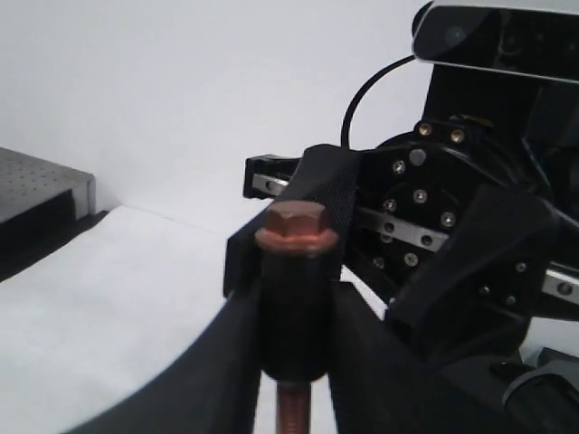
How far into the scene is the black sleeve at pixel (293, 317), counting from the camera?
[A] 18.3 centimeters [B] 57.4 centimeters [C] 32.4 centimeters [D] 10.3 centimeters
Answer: [D]
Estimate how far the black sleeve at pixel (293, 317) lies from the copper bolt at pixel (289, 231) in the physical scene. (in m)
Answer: 0.020 meters
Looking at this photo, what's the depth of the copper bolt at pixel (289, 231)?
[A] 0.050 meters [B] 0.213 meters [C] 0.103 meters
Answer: [C]
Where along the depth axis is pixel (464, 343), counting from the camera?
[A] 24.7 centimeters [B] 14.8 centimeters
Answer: [B]
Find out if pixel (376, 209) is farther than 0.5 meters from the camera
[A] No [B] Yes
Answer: [A]
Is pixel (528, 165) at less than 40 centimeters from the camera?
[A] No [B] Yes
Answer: [B]
